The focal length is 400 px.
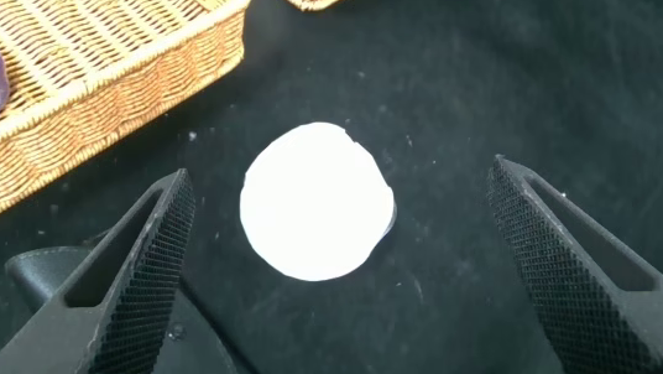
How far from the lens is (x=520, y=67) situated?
418 millimetres

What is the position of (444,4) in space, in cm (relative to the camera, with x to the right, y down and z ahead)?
(11.8, -19.1, 42.5)

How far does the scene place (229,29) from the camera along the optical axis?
284mm

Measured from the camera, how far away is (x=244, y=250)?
0.27 meters

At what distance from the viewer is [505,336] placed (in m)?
0.29

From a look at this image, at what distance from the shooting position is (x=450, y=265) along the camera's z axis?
0.30 m

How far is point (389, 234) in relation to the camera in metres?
0.30

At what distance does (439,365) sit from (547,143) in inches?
9.28

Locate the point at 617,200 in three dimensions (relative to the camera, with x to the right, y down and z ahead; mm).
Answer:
(262, 12, 379)

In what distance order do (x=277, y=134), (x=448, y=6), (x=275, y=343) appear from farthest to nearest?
1. (x=448, y=6)
2. (x=277, y=134)
3. (x=275, y=343)

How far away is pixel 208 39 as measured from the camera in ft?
0.89

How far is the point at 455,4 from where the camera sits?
1.412ft

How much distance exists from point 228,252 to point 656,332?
230 millimetres

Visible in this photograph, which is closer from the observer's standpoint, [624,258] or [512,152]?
[624,258]

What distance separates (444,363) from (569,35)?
394mm

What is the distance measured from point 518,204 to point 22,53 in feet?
1.07

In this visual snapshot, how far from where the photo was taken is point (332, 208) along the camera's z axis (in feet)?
0.89

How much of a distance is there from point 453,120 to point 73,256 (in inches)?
12.17

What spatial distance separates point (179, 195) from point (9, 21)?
279 mm

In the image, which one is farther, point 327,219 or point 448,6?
point 448,6

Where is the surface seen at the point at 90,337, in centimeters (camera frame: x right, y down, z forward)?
(-4.2, 2.6, 6.7)

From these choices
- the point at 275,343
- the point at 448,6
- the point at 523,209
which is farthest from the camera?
the point at 448,6
